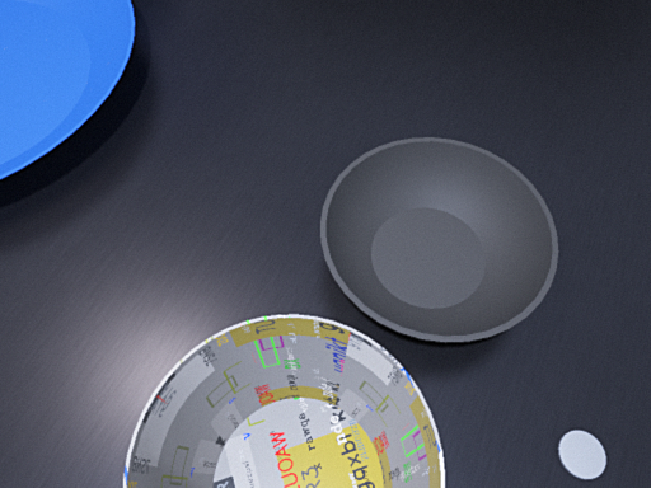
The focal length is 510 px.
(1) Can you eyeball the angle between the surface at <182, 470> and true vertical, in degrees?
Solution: ~7°
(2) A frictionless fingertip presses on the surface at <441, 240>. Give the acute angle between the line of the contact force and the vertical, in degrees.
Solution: ~0°
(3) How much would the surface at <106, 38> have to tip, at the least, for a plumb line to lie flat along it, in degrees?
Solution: ~56°
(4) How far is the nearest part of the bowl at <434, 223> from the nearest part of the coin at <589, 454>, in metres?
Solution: ~0.06 metres
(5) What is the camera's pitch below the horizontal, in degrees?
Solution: ~61°
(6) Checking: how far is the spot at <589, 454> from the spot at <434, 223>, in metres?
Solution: ~0.14 metres
